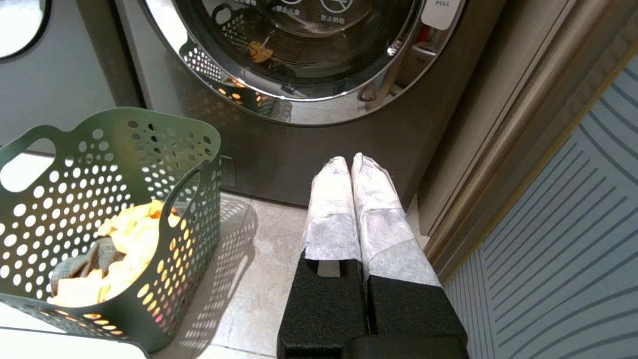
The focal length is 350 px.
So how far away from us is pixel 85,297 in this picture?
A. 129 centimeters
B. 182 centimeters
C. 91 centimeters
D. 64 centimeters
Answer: D
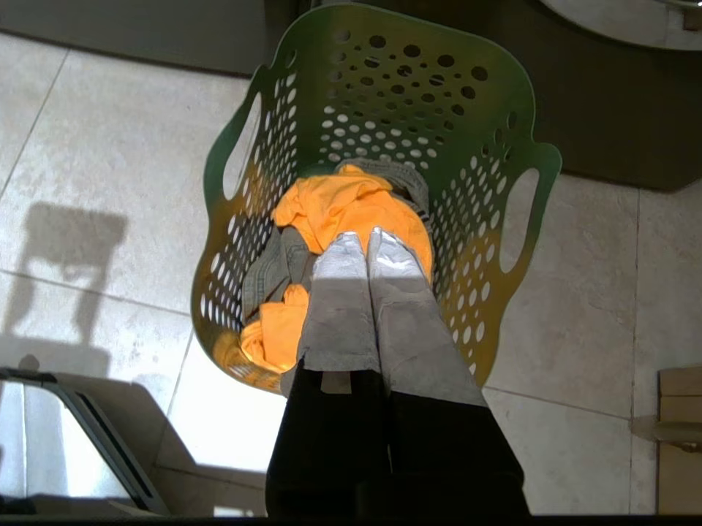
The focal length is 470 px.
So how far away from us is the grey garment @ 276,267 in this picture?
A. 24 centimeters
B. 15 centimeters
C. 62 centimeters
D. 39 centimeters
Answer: C
